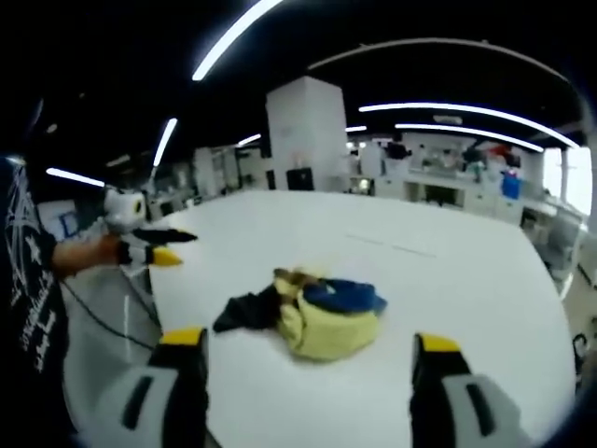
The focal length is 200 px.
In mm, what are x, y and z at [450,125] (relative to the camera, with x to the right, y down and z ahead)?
(4278, -3436, 3870)

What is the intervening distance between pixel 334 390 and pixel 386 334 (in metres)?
0.120

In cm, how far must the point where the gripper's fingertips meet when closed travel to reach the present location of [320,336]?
12.6

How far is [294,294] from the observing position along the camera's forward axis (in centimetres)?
27.9

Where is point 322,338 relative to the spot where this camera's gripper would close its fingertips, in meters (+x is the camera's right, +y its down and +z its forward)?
(0.010, 0.071, 0.105)

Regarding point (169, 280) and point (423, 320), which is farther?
point (169, 280)

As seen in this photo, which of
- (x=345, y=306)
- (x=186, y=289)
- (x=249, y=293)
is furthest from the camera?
(x=186, y=289)

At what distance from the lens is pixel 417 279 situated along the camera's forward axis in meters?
0.371

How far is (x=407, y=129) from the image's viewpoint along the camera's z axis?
488.5cm

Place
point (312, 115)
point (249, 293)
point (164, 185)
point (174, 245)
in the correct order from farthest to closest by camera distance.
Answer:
1. point (164, 185)
2. point (312, 115)
3. point (174, 245)
4. point (249, 293)

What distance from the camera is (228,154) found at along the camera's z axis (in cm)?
548.1

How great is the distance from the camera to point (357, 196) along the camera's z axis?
1.205 metres

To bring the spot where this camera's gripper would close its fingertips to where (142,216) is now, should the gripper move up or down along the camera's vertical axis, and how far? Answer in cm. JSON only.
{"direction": "up", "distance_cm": 10.2}

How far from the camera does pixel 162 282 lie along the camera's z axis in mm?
433

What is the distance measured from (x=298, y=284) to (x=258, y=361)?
13.5cm

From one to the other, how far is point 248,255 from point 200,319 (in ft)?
0.886

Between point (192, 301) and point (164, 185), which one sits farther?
point (164, 185)

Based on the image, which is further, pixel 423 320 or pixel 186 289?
pixel 186 289

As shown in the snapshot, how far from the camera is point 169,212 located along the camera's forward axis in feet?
13.590

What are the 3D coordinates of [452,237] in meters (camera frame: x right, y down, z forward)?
(0.503, -0.012, 0.535)

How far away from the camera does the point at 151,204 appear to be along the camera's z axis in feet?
12.313

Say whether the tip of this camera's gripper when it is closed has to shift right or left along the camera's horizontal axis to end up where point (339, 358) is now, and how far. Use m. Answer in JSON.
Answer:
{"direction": "right", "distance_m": 0.033}

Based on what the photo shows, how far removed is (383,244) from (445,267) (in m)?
0.201

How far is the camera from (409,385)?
0.550ft

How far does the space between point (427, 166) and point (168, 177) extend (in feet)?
23.593

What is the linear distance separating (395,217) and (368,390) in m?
0.729

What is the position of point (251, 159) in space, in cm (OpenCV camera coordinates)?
(-167.6, -251.0, 546.7)
